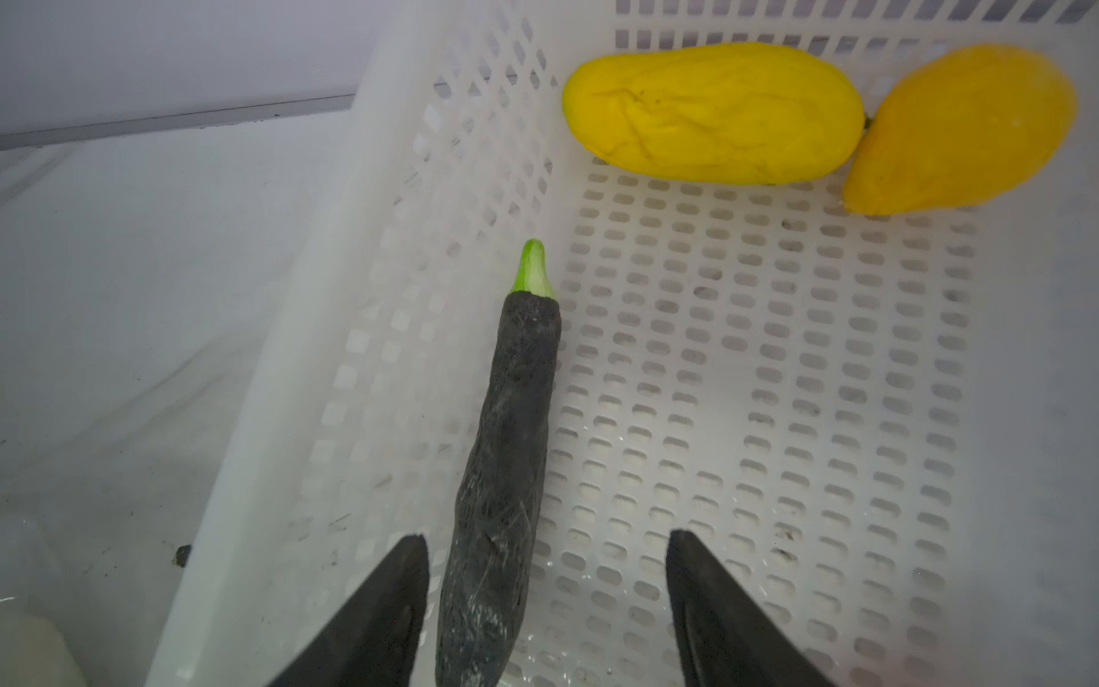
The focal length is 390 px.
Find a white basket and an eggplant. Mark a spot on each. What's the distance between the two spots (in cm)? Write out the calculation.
White basket: pixel (830, 378), depth ≈ 16.4 cm
Eggplant: pixel (486, 580), depth ≈ 14.3 cm
Offset in the image plane ≈ 15.9 cm
Depth offset = 16.4 − 14.3 = 2.1 cm
Total distance = √(offset in the image plane² + depth offset²) = √(15.9² + 2.1²) = 16.0 cm
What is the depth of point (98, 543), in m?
0.23
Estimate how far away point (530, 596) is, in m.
0.17
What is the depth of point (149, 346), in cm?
25.8
